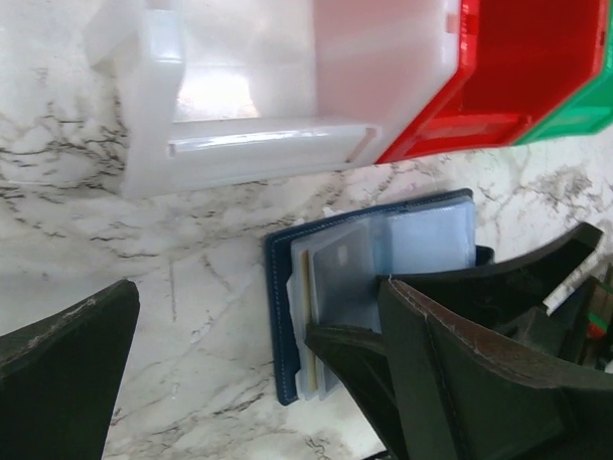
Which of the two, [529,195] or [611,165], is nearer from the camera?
[529,195]

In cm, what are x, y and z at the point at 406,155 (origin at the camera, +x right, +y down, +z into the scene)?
(5.1, -3.8, 22.9)

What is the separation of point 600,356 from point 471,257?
150mm

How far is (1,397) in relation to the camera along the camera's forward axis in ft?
0.232

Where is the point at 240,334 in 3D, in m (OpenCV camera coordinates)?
(-0.035, 0.056, 0.229)

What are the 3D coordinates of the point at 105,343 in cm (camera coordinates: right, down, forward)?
(-5.5, 3.1, 11.5)

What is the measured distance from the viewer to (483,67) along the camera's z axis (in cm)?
28.2

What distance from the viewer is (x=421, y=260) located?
278 mm

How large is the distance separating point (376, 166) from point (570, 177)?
0.806 ft

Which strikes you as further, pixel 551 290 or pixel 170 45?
pixel 551 290

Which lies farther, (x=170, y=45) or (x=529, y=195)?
(x=529, y=195)

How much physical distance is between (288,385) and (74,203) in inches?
5.97

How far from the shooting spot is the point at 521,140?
0.930 ft

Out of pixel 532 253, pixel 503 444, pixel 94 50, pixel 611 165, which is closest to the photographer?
pixel 503 444

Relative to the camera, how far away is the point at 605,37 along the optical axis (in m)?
0.235

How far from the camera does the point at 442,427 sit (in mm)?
96

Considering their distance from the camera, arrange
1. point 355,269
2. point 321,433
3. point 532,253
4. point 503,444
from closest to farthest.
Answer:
point 503,444 < point 532,253 < point 355,269 < point 321,433

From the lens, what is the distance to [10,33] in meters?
0.149

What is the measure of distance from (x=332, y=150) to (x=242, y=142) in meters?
0.050

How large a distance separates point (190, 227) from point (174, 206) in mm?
13

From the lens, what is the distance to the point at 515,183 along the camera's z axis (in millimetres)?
358

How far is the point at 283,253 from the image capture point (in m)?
0.232

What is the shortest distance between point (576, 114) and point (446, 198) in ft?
0.340
